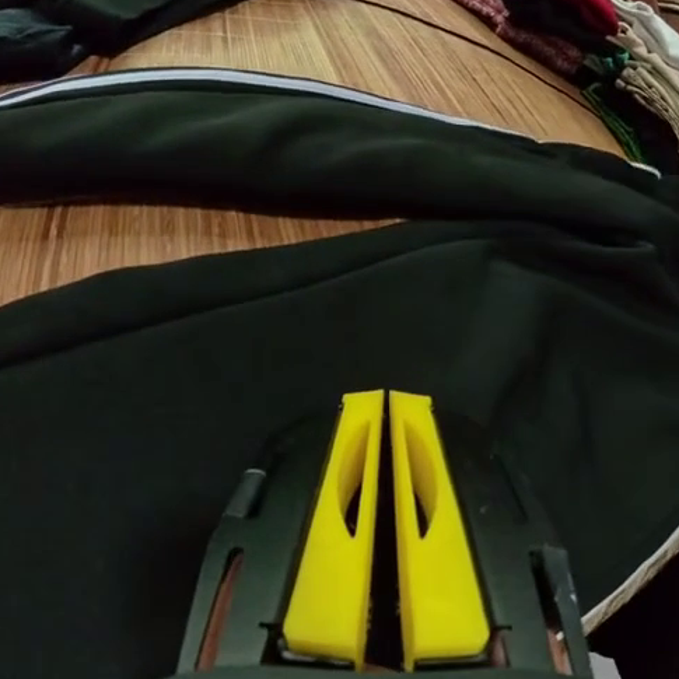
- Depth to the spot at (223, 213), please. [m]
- 0.212 m
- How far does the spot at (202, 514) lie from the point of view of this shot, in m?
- 0.128 m
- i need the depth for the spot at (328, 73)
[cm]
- 33.6 cm
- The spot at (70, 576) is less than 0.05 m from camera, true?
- No
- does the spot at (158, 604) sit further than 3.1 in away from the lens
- Yes
